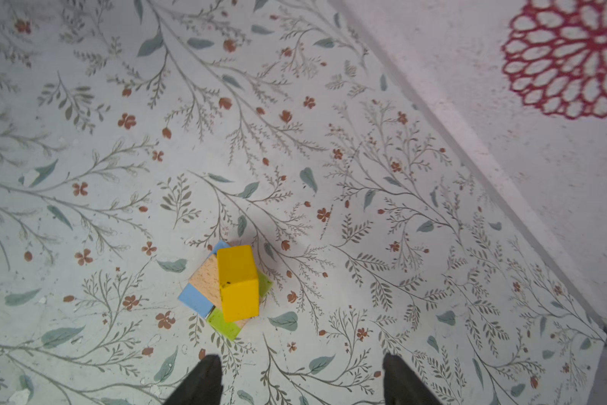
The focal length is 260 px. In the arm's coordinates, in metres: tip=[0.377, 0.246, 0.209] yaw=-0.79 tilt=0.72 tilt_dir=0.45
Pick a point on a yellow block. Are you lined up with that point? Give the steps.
Yellow block: pixel (236, 284)
Going straight down, the gripper lands at: (250, 313)
Offset right in the picture ≈ -0.019 m
Offset up in the picture ≈ 0.029 m
Picture right, in the arm's axes = (cos(yaw), sin(yaw)) = (cos(-0.79), sin(-0.79)) = (0.704, -0.710)
Picture up, in the arm's axes = (-sin(yaw), cos(yaw)) = (0.710, 0.704)
Move = offset right · picture right + offset up · picture up = -0.019 · (0.704, -0.710) + 0.029 · (0.710, 0.704) = (0.007, 0.034) m
Target = tip + move = (0.377, 0.246) + (0.007, 0.034) = (0.384, 0.280) m
Length of the move = √(0.007² + 0.034²) = 0.035 m
Lined up (within 0.02 m)? 0.035 ≥ 0.02, so no
